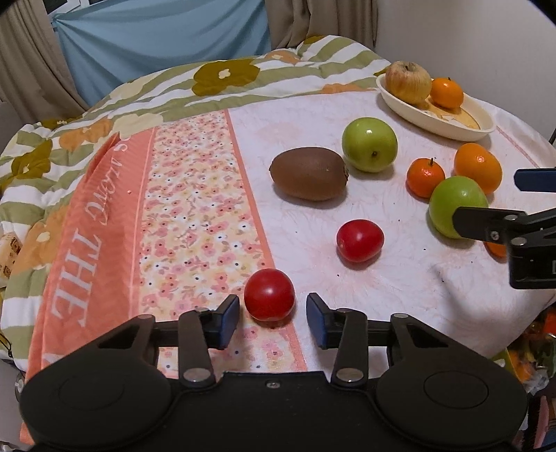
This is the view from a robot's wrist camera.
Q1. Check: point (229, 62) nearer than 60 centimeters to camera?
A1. No.

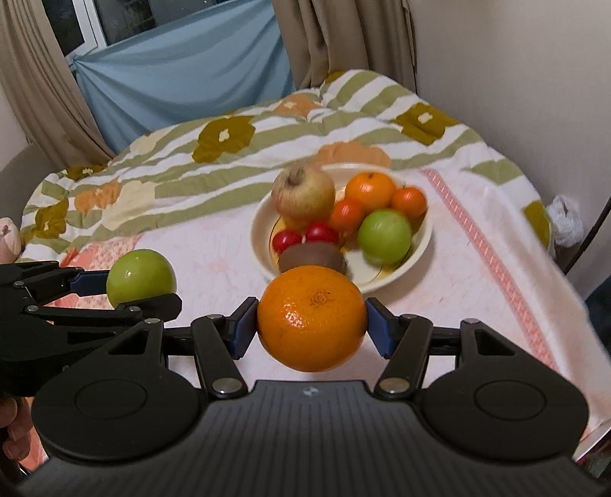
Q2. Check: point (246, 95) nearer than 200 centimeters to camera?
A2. Yes.

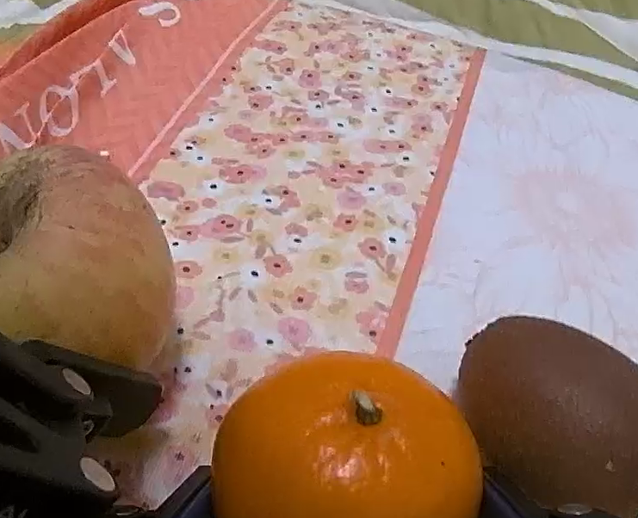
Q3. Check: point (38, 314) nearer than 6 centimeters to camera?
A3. No.

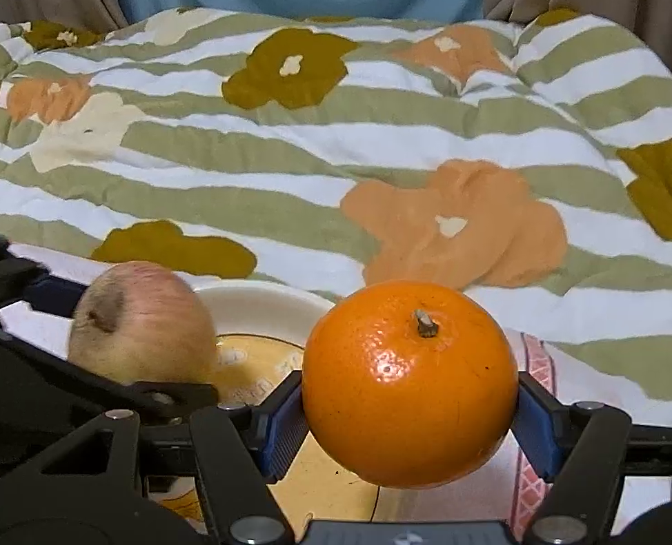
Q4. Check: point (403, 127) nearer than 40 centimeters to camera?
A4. No.

